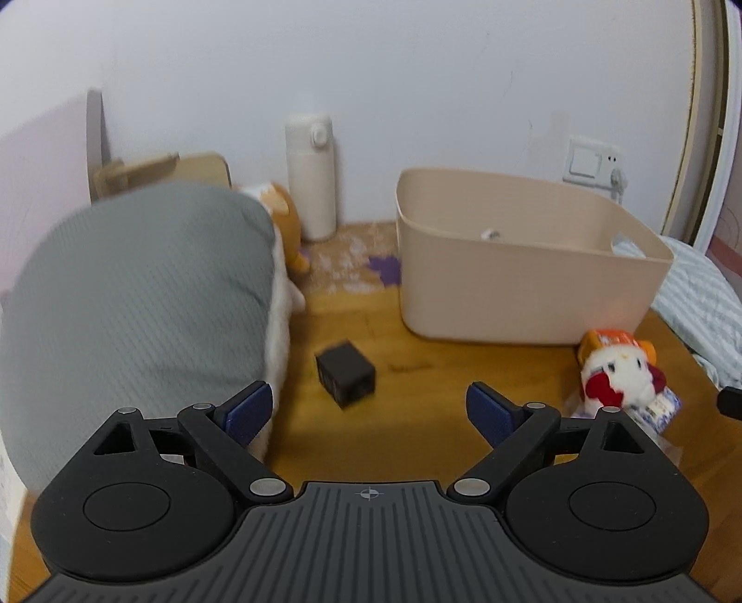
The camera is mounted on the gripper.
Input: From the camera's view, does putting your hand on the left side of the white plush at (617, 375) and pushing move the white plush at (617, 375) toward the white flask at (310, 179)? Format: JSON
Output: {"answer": "no"}
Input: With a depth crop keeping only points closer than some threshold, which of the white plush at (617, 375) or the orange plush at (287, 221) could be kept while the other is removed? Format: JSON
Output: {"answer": "the white plush"}
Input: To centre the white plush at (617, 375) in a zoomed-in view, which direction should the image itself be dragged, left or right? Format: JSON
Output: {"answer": "left"}
